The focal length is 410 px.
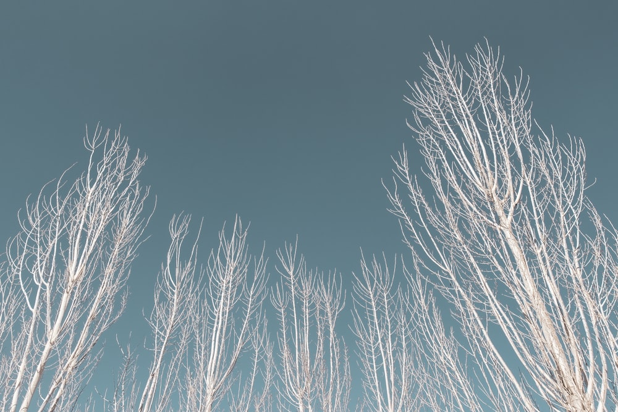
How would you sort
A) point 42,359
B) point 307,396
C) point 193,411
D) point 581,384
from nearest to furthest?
point 581,384 → point 42,359 → point 193,411 → point 307,396

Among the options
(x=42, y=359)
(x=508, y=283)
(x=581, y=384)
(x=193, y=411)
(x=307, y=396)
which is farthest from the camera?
(x=307, y=396)

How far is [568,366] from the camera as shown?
2.55 m

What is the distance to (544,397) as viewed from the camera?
2701 millimetres

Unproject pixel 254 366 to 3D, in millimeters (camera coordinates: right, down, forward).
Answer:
(-1215, 3609, 9312)

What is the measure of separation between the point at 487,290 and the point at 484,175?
0.94 meters

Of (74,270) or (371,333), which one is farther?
(371,333)

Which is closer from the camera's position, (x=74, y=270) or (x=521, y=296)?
(x=521, y=296)

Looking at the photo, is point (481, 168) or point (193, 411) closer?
point (481, 168)

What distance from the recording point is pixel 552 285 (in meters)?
2.85

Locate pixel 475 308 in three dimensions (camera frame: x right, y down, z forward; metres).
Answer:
(1.28, 0.79, 3.18)

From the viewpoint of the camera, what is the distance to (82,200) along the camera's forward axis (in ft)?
17.7

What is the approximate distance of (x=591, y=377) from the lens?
252cm

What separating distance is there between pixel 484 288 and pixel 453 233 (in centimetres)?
58

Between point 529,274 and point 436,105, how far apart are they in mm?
2006

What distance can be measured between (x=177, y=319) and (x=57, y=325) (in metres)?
2.50

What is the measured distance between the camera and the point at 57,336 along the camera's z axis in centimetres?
433

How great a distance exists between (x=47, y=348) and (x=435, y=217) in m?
4.05

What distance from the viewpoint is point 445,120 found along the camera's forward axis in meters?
4.03

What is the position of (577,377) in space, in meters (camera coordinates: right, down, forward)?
(1.63, 1.04, 2.52)

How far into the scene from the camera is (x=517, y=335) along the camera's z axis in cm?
280

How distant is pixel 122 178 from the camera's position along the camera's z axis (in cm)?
586

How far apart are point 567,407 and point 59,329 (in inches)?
181
